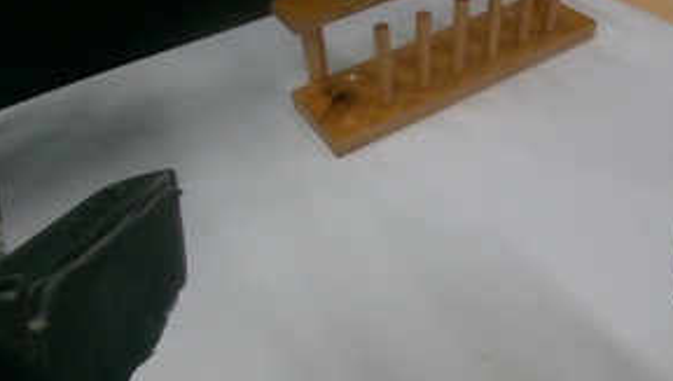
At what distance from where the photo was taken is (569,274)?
0.822 feet

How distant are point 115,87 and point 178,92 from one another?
0.188 feet

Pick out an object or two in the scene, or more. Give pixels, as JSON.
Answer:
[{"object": "rack", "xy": [431, 33]}]

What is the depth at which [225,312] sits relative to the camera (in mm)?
264

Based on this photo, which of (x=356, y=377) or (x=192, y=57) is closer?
(x=356, y=377)

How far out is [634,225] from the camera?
26.5cm

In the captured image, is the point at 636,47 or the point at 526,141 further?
the point at 636,47

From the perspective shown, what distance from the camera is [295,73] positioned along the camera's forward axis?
0.404 meters

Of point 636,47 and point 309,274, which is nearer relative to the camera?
point 309,274

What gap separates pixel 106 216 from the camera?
0.075 m

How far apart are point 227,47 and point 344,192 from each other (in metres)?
0.210

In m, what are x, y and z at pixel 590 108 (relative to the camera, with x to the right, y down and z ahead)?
(0.174, -0.056, 0.333)

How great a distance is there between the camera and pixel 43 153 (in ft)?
1.223

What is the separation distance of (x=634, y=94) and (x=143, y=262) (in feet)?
1.178

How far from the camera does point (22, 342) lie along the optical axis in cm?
6.0

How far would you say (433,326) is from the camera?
24.3 cm

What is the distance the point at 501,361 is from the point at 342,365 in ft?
0.235

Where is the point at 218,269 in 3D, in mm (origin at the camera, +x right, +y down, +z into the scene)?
(-63, 42, 283)
